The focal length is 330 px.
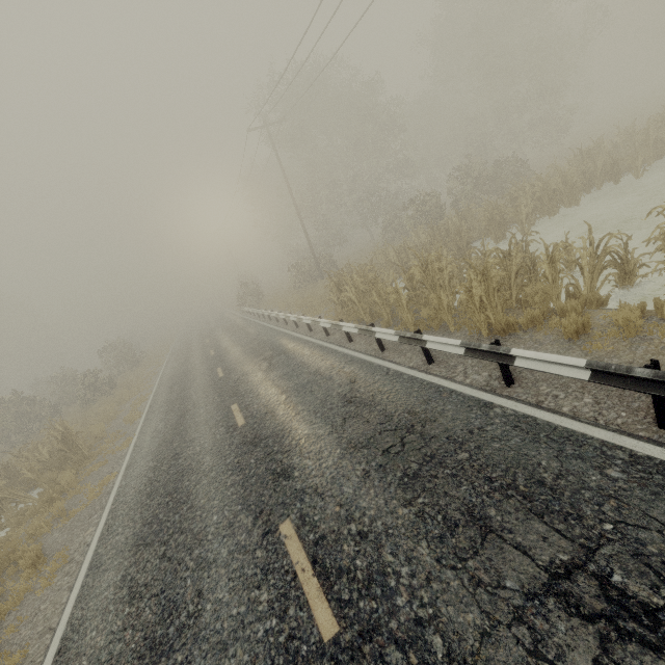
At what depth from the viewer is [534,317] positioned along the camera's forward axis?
22.6 ft

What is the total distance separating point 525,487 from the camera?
144 inches

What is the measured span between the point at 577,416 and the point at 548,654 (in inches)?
113

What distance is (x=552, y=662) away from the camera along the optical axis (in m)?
2.38

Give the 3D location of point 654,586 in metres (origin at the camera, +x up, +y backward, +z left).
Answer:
(-1.92, -2.51, -2.43)

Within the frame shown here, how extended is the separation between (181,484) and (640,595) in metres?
7.42

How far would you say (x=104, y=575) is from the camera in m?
5.73

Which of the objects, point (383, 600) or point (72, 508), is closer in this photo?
point (383, 600)

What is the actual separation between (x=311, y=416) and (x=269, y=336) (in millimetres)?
10287

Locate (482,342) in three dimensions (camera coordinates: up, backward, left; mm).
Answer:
(-217, -7316, -3304)

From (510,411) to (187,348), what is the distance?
26.3 m

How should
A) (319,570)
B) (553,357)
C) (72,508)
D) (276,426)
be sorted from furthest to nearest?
(72,508)
(276,426)
(553,357)
(319,570)

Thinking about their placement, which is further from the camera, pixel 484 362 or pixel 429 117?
pixel 429 117

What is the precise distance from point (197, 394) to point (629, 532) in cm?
1288

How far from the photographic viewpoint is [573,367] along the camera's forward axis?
4.15m

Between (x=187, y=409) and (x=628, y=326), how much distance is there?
12223mm

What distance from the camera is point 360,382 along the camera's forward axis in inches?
306

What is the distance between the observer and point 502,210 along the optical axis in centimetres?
1415

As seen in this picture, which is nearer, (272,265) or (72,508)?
(72,508)

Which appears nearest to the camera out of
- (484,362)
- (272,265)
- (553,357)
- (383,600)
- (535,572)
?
(535,572)

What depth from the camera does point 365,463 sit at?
5.12m
